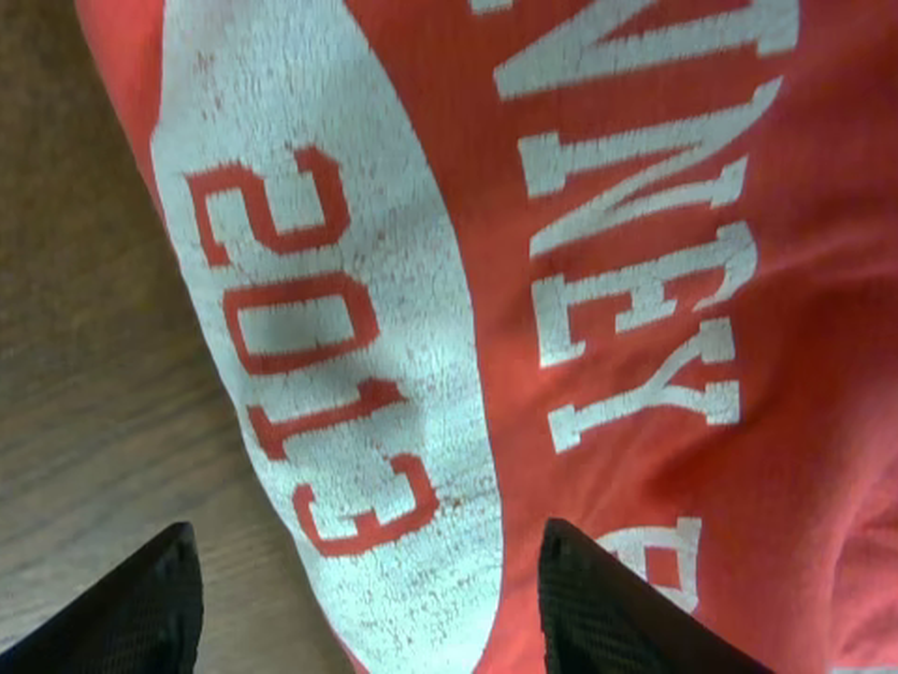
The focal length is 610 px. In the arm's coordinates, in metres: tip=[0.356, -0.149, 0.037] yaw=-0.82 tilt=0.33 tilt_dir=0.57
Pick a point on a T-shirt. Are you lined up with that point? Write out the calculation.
T-shirt: pixel (569, 227)
Going straight down, the gripper lands at: (362, 499)
Gap right in the image ≈ 0.036 m
Gap up in the image ≈ 0.051 m
Image right, in the arm's axes = (cos(yaw), sin(yaw)) = (cos(-0.82), sin(-0.82)) = (0.682, -0.731)
Image up, in the arm's axes = (-sin(yaw), cos(yaw)) = (0.731, 0.682)
Move = gap right × image right + gap up × image up = 0.036 × (0.682, -0.731) + 0.051 × (0.731, 0.682) = (0.062, 0.008) m
Goal = tip + move = (0.356, -0.149) + (0.062, 0.008) = (0.418, -0.141) m
Length of the move = √(0.062² + 0.008²) = 0.063 m
Lined up (within 0.02 m)? 0.063 ≥ 0.02, so no
